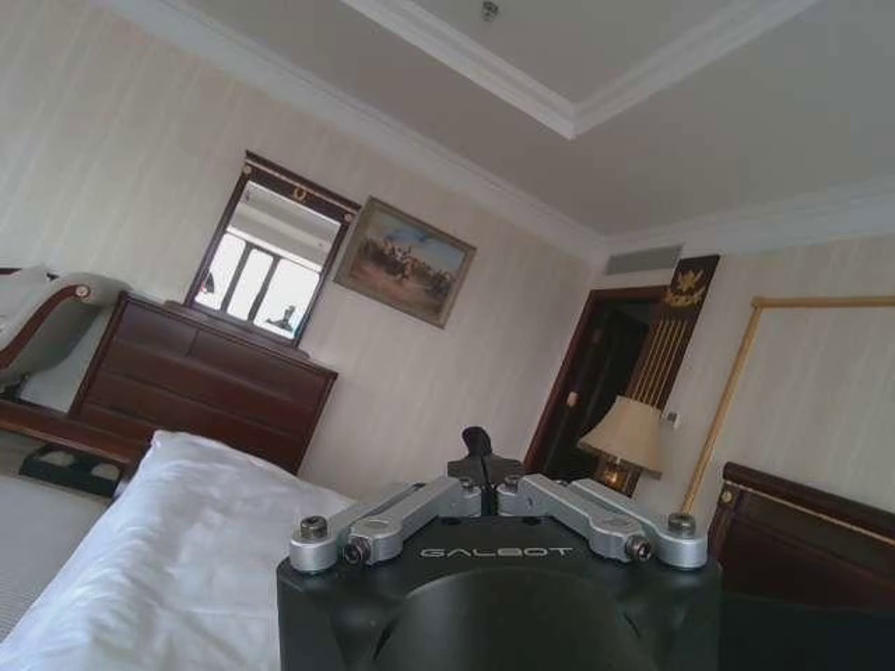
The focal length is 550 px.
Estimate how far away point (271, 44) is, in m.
3.19
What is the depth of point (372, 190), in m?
3.61
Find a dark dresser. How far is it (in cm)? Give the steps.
Position in the image: (175, 369)
Opposite edges: (96, 352), (312, 434)
Apparent size = √((312 − 96)² + (434 − 352)²) = 231 px
Physical size ≈ 114.9 cm
Depth = focal length × physical size ÷ apparent size = 550 × 114.9 ÷ 231 = 273.6 cm
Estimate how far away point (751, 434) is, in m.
2.43
